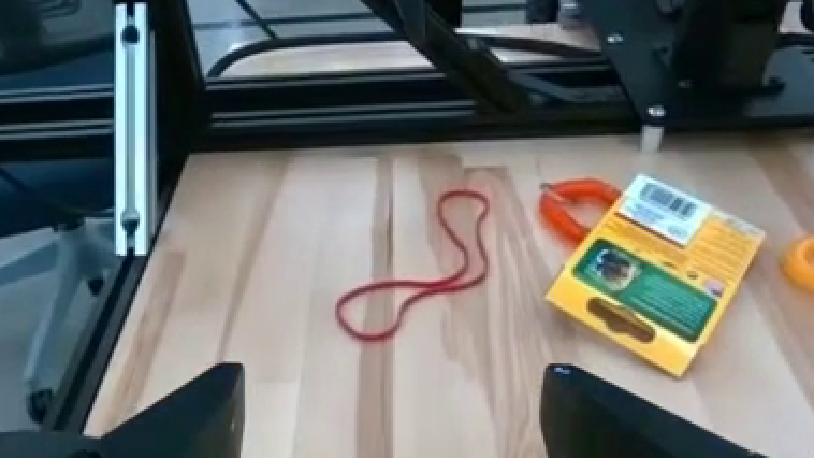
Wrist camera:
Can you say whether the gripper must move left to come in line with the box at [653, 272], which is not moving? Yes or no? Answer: No
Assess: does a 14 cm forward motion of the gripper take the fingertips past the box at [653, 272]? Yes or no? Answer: No
